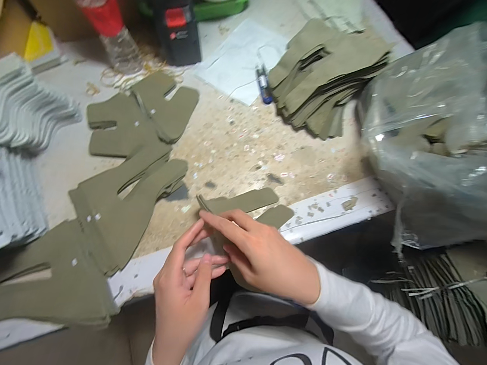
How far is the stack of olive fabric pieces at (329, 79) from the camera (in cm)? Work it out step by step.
Endpoints: (363, 30), (299, 129)
Actual size ≈ 21.7 cm
Apparent size = √((363 - 299)² + (129 - 30)²) = 118 px
Focal length ≈ 210 px
Distance from the camera = focal length × actual size / apparent size = 210 × 21.7 / 118 = 38.6 cm
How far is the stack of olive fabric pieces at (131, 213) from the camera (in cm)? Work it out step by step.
Endpoints: (80, 225), (187, 166)
Actual size ≈ 20.1 cm
Apparent size = √((187 - 80)² + (225 - 166)²) = 122 px
Distance from the camera = focal length × actual size / apparent size = 210 × 20.1 / 122 = 34.6 cm
